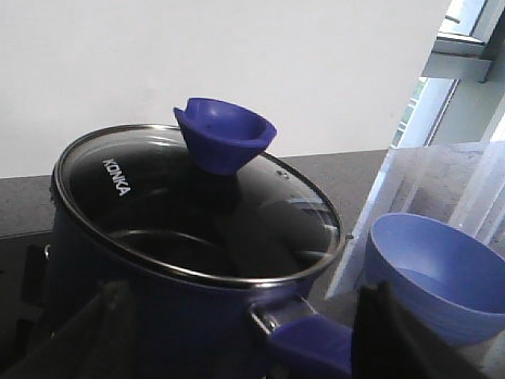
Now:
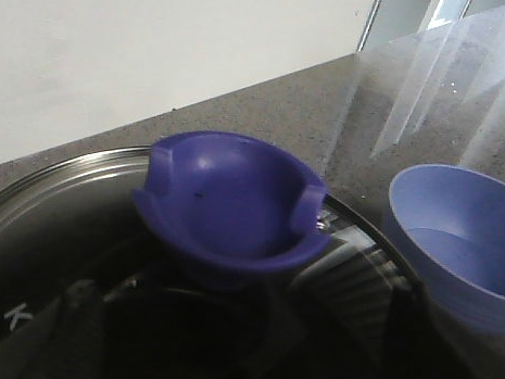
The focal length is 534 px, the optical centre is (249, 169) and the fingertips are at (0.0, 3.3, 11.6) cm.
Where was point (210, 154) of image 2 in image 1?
[218, 110]
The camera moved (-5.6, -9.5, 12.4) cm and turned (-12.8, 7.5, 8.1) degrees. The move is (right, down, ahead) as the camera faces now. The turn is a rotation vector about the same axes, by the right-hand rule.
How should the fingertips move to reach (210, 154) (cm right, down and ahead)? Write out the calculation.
Same point in image 1: (218, 110)
Lens distortion: small
Without the rotation = (218, 110) rotated by (12.8, -7.5, -8.1) degrees = (126, -7)
Disparity in y = -7 - 154 = -161 px
Pixels from centre = -7 - 169 = -176 px
Depth = (focal length * move down - pixels from centre * move ahead) / disparity = (534 * (-9.5) - (-176) * 12.4) / (-161) = (-5073 - (-2182.4)) / (-161) = -2890.6 / (-161) = 18.0 cm
Right of the camera = (x - centre x) * depth / focal length = (210 - 249) * 18.0 / 534 = -1.3 cm
Down from the camera = (y - centre y) * depth / focal length = (154 - 169) * 18.0 / 534 = -0.5 cm
Offset = (right, down, depth) - fingertips = (-1.3, -0.5, 18.0) - (0.0, 3.3, 11.6) = (-1.3, -3.8, 6.4) cm
Is that point where the fingertips would close? no
